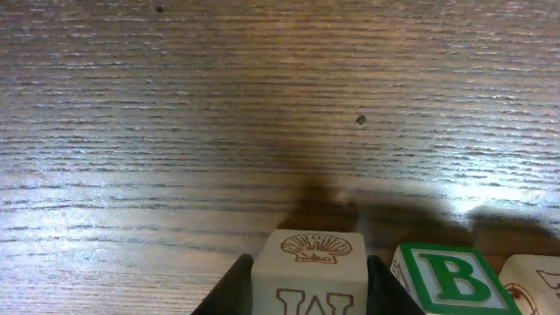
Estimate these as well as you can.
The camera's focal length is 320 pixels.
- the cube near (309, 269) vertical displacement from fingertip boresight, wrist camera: 1cm up
